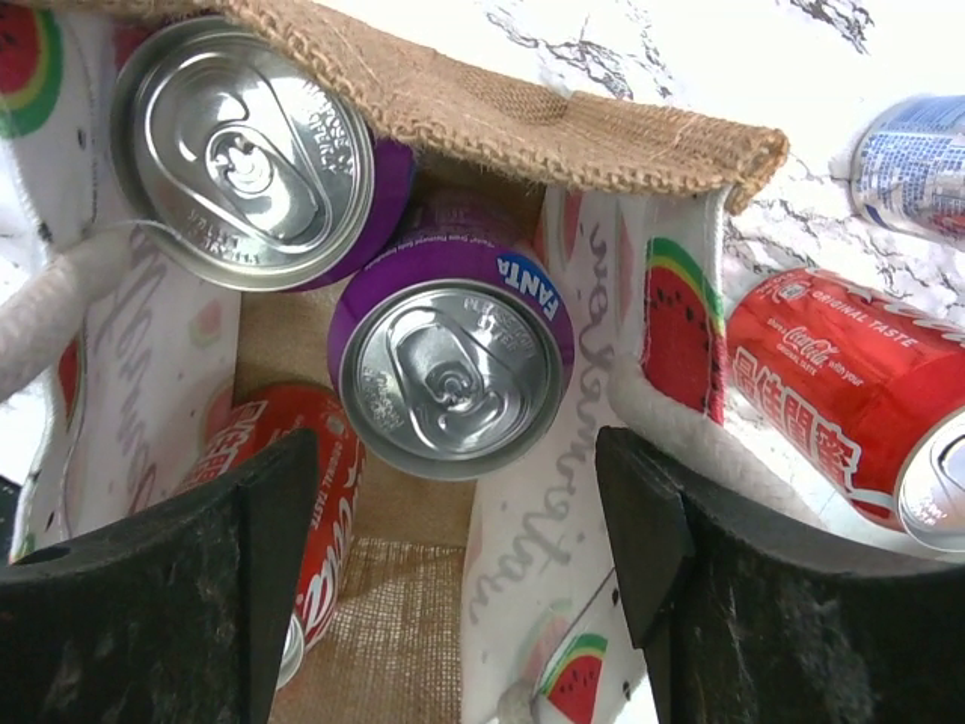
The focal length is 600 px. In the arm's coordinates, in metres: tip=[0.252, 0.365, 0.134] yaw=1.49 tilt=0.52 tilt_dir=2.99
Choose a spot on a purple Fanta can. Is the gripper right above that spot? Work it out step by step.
Purple Fanta can: pixel (453, 377)
Spot straight below the gripper: (458, 437)
Error right in the picture: about -0.001 m
Error up in the picture: about 0.017 m
Picture right, in the arm's axes = (cos(yaw), sin(yaw)) = (cos(1.49), sin(1.49)) = (0.081, 0.997)
Picture up, in the arm's axes = (-sin(yaw), cos(yaw)) = (-0.997, 0.081)
Move = error right * picture right + error up * picture up = -0.001 * (0.081, 0.997) + 0.017 * (-0.997, 0.081) = (-0.017, 0.000) m
Target = tip + move = (0.252, 0.365) + (-0.017, 0.000) = (0.235, 0.365) m
Length of the move = sqrt((-0.017)^2 + 0.000^2) = 0.017 m
Lined up (within 0.02 m)? 0.017 < 0.02, so yes
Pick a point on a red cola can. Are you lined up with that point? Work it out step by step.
Red cola can: pixel (335, 510)
Spot straight below the gripper: (458, 437)
Error right in the picture: about -0.043 m
Error up in the picture: about -0.051 m
Picture right, in the arm's axes = (cos(yaw), sin(yaw)) = (cos(1.49), sin(1.49)) = (0.081, 0.997)
Picture up, in the arm's axes = (-sin(yaw), cos(yaw)) = (-0.997, 0.081)
Move = error right * picture right + error up * picture up = -0.043 * (0.081, 0.997) + (-0.051) * (-0.997, 0.081) = (0.047, -0.047) m
Target = tip + move = (0.252, 0.365) + (0.047, -0.047) = (0.299, 0.318) m
Length of the move = sqrt(0.047^2 + (-0.047)^2) = 0.066 m
Lined up (within 0.02 m)? 0.066 >= 0.02, so no
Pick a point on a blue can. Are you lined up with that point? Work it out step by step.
Blue can: pixel (920, 165)
Spot straight below the gripper: (458, 437)
Error right in the picture: about 0.163 m
Error up in the picture: about 0.062 m
Picture right, in the arm's axes = (cos(yaw), sin(yaw)) = (cos(1.49), sin(1.49)) = (0.081, 0.997)
Picture up, in the arm's axes = (-sin(yaw), cos(yaw)) = (-0.997, 0.081)
Move = error right * picture right + error up * picture up = 0.163 * (0.081, 0.997) + 0.062 * (-0.997, 0.081) = (-0.049, 0.168) m
Target = tip + move = (0.252, 0.365) + (-0.049, 0.168) = (0.203, 0.533) m
Length of the move = sqrt((-0.049)^2 + 0.168^2) = 0.175 m
Lined up (within 0.02 m)? 0.175 >= 0.02, so no
